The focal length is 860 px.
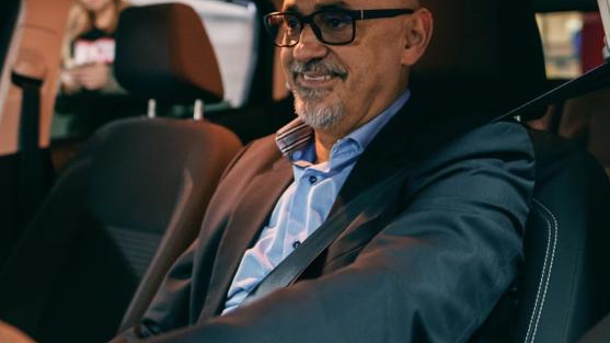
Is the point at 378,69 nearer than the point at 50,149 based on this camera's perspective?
Yes

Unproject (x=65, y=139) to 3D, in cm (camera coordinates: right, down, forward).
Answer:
(-101, -13, 363)

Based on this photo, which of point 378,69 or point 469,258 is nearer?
point 469,258

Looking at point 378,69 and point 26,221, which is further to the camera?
point 26,221

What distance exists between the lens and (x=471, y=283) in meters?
1.31

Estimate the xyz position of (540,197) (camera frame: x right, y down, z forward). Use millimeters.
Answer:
(437, 49, 1592)

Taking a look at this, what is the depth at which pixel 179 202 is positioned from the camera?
258cm

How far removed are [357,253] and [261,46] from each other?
3.06 metres

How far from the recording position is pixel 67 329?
97.0 inches

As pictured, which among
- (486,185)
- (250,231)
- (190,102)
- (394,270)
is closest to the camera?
(394,270)

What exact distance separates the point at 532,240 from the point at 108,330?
137cm

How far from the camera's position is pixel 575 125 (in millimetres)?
2474

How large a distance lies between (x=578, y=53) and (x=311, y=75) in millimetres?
2627

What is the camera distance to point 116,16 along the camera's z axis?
355 cm

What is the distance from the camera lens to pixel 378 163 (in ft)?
5.34

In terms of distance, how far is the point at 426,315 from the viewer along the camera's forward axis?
1.19m

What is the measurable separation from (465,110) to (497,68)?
10 centimetres

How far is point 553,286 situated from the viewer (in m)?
1.45

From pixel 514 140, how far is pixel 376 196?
0.27 metres

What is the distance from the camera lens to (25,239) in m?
2.68

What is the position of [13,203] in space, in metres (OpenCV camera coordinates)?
(-1.14, 0.12, 3.37)

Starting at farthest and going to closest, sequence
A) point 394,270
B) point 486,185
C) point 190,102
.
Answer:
point 190,102
point 486,185
point 394,270

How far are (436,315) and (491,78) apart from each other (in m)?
0.63
